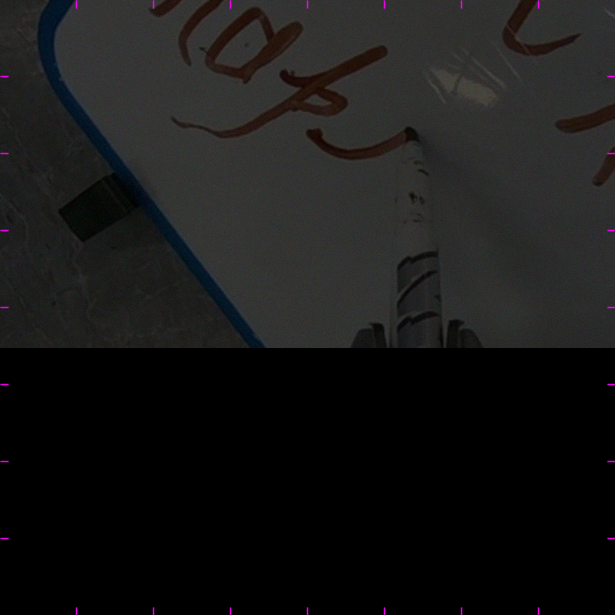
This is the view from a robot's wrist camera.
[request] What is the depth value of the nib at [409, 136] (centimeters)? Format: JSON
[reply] {"result_cm": 18.2}
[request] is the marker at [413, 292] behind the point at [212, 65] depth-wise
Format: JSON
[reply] {"result": false}
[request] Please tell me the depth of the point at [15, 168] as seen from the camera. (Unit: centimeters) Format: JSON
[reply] {"result_cm": 27.6}
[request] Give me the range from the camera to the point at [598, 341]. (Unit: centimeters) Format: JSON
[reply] {"result_cm": 17.3}
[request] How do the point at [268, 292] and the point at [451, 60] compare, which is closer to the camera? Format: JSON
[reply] {"result": "point at [451, 60]"}
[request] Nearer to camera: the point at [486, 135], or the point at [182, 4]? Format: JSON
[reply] {"result": "point at [486, 135]"}
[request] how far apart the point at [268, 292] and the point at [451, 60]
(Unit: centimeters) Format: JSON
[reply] {"result_cm": 10.1}
